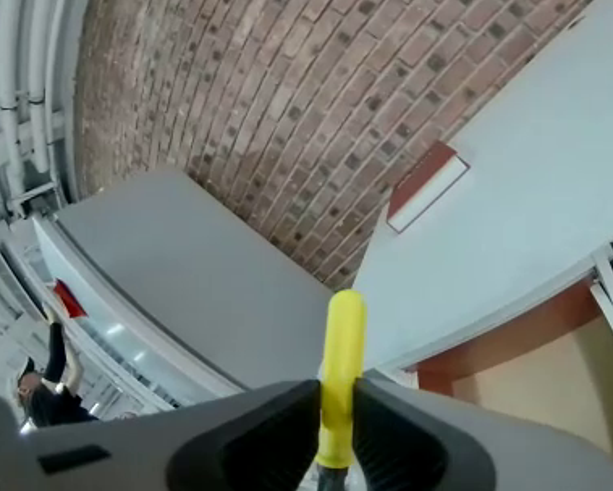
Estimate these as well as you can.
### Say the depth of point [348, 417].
~9.9 cm

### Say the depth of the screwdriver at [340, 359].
~10.7 cm

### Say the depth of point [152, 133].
~100.7 cm

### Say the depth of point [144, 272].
~62.9 cm

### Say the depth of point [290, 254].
~103.9 cm

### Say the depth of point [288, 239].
~100.0 cm

